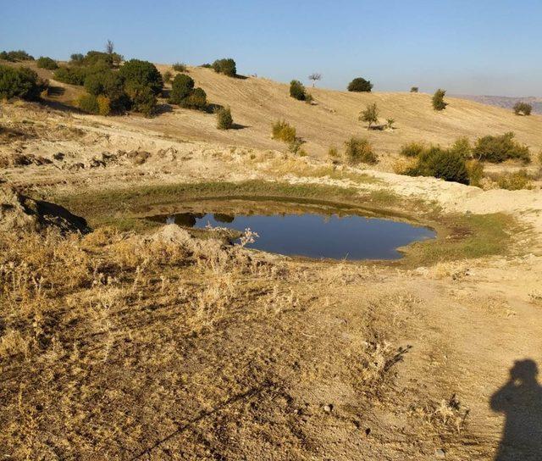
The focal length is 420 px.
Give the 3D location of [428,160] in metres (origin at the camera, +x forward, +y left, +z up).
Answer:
(31.06, -11.65, 5.15)

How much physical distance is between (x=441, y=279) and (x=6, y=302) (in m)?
10.7

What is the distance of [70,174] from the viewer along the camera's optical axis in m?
26.2

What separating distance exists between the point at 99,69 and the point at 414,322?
51312mm

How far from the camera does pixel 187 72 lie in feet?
214

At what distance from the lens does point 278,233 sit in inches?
806

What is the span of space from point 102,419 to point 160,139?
31.4 m

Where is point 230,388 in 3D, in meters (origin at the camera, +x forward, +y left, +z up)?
(5.71, 0.55, -2.14)

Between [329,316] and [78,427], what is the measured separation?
4.94 metres

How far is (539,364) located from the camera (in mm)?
7242

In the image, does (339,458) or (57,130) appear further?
(57,130)

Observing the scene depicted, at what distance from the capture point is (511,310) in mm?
9555

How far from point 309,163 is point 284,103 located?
32.7 m

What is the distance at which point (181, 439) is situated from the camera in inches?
187

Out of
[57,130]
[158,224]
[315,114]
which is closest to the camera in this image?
[158,224]

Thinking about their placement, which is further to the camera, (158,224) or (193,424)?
(158,224)

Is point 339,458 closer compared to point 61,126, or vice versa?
point 339,458

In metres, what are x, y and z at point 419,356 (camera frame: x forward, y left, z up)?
(7.20, -2.54, -2.15)

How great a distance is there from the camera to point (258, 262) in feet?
40.1

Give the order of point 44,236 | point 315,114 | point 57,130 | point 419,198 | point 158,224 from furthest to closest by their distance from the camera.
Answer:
point 315,114
point 57,130
point 419,198
point 158,224
point 44,236

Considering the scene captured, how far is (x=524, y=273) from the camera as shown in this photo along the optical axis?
1321 cm

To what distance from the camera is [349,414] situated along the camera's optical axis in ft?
18.0

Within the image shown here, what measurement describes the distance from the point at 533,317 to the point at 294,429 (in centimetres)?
692
